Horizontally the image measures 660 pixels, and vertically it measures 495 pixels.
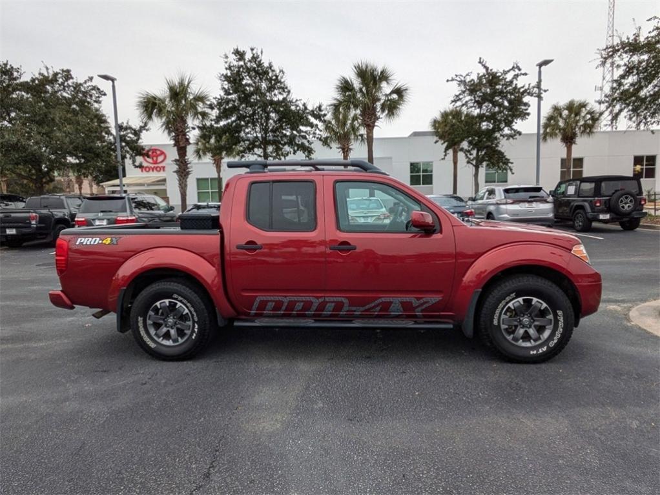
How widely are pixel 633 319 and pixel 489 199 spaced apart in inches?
420

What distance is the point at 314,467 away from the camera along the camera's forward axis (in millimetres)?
2572

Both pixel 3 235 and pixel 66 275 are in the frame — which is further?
pixel 3 235

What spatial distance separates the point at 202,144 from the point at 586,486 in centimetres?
2105

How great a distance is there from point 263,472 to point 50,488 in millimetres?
1218

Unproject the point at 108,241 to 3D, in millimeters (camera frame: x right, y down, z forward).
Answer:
(-2185, -64, 4133)

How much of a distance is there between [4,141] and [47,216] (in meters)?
6.49

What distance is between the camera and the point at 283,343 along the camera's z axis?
466cm

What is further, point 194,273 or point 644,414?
point 194,273

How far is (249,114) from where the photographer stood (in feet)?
51.0

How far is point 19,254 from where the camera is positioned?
1283 centimetres

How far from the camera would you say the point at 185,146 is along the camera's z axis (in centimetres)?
2086

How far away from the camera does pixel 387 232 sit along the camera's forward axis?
12.8 ft

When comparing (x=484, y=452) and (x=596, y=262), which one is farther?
(x=596, y=262)

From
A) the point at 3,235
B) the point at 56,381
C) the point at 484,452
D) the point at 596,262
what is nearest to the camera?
the point at 484,452

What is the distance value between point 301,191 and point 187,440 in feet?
7.64

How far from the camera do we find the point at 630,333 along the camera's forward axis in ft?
15.5

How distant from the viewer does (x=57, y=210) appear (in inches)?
563

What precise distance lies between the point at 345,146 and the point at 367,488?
23.4 meters

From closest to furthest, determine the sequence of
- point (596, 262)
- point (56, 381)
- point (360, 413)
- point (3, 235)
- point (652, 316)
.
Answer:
point (360, 413) < point (56, 381) < point (652, 316) < point (596, 262) < point (3, 235)

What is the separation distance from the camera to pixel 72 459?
2684 mm

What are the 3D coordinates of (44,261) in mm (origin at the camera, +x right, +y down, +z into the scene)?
(-7715, 384, 11328)

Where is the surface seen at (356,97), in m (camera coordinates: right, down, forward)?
(1.21, -6.94, 19.34)
